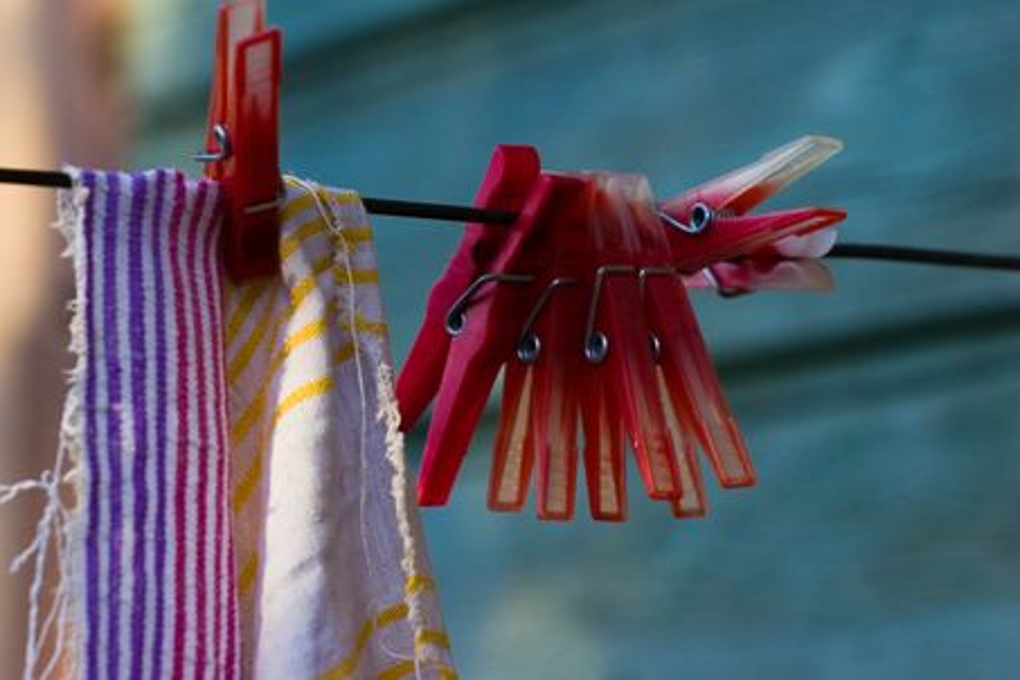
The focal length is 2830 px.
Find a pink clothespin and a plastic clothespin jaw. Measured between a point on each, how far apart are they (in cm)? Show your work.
Pink clothespin: at (246, 136), depth ≈ 58.8 cm
Plastic clothespin jaw: at (489, 332), depth ≈ 61.9 cm
Gap in the image plane ≈ 6.6 cm
Depth gap = 61.9 − 58.8 = 3.1 cm
Total distance = √(gap in the image plane² + depth gap²) = √(6.6² + 3.1²) = 7.3 cm
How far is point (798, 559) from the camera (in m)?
0.81
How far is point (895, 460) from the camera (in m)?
0.79
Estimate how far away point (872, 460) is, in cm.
79.6
